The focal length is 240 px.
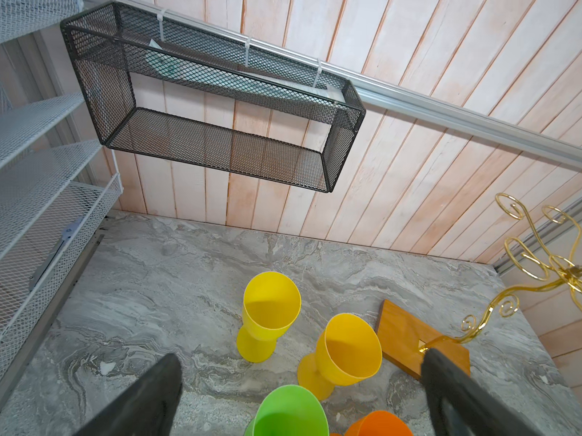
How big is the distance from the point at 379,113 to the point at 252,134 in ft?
0.818

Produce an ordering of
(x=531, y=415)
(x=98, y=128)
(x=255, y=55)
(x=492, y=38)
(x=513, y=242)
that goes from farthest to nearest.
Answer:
(x=513, y=242) > (x=531, y=415) > (x=492, y=38) > (x=255, y=55) > (x=98, y=128)

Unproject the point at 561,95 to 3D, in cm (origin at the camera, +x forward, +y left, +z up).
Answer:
(45.8, -52.3, 22.1)

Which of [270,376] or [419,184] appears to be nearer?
[270,376]

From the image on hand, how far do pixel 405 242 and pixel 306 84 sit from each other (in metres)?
0.545

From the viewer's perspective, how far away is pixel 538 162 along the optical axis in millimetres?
559

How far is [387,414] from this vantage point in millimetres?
290

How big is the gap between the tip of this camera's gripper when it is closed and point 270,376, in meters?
0.403

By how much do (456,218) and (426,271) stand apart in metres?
0.165

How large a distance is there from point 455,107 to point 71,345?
0.756 metres

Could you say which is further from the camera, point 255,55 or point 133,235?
point 133,235

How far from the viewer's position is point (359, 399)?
44.0 centimetres

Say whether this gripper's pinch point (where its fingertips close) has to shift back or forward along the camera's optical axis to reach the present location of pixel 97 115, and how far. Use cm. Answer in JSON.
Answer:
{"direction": "forward", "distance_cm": 22.7}

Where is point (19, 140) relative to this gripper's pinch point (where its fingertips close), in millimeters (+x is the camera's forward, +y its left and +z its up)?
(158, 266, 125)

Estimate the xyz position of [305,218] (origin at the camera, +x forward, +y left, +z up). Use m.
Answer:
(0.652, -0.040, -0.002)

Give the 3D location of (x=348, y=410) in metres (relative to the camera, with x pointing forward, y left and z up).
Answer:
(0.424, -0.103, -0.323)

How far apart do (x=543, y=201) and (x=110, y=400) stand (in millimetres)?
1035

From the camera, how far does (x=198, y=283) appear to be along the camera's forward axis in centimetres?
51.2

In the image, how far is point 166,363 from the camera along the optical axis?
8.7cm

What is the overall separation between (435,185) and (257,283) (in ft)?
1.636

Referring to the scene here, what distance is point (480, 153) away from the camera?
540mm

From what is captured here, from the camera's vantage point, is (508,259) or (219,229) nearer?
(219,229)

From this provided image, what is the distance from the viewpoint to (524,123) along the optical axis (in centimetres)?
49.5

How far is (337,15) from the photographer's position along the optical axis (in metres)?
0.376

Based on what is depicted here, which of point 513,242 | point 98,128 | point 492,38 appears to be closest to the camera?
point 98,128

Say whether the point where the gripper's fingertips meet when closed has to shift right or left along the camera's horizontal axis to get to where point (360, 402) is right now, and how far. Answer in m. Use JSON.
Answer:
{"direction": "right", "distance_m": 0.125}

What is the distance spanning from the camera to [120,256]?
1.682ft
